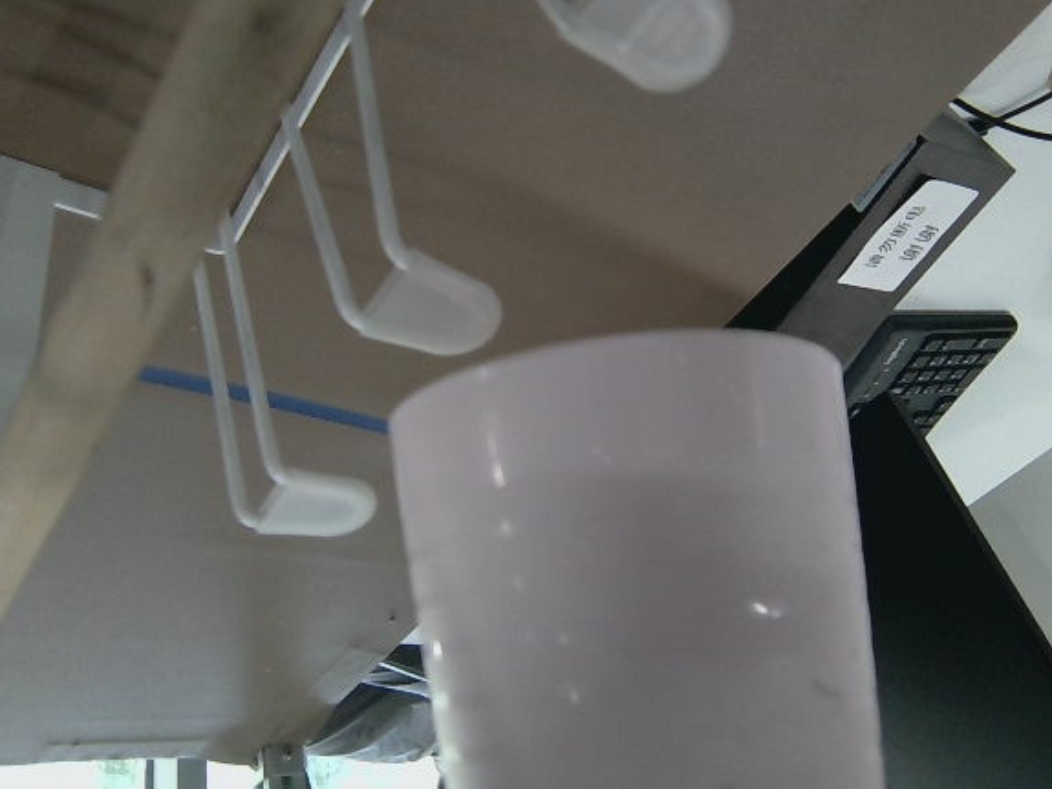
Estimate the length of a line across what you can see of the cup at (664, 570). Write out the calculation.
Physical size ≈ 6.9 cm
Opposite edges: (416, 598), (860, 549)
Size in the image = √((860 - 416)² + (598 - 549)²) = 447 px
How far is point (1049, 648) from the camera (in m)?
0.38
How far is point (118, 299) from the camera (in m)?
0.11
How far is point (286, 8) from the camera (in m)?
0.09
